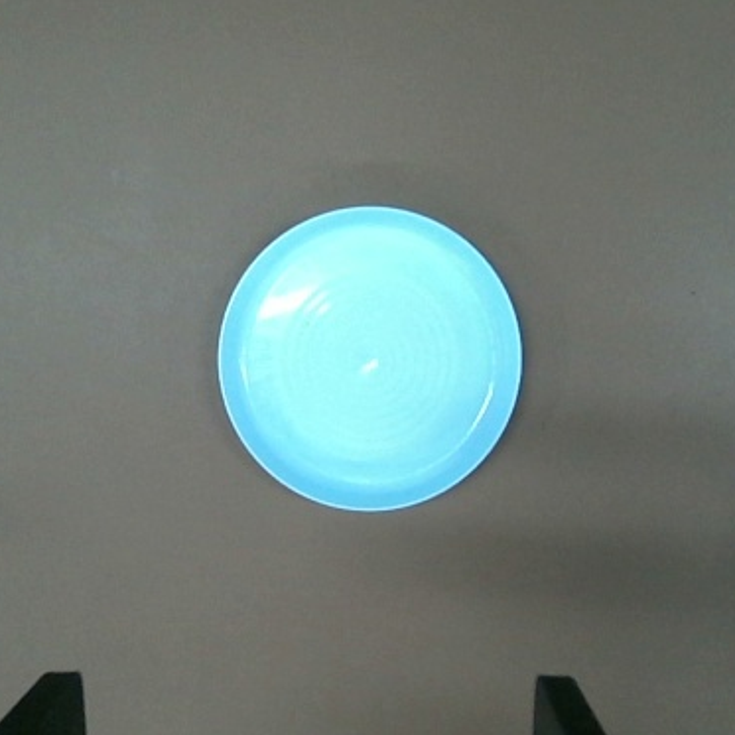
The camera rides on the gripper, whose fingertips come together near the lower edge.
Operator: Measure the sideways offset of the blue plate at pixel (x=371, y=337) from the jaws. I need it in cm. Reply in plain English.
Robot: Taken left-right from the claw, the blue plate is located 1.9 centimeters right.
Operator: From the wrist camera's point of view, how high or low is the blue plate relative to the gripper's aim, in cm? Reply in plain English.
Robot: In the gripper's frame, the blue plate sits relative to its pointing line, up or down, at 9.2 centimeters up.
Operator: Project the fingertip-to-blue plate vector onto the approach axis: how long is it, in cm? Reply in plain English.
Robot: To be level with the blue plate, the gripper must still advance 32.3 centimeters.
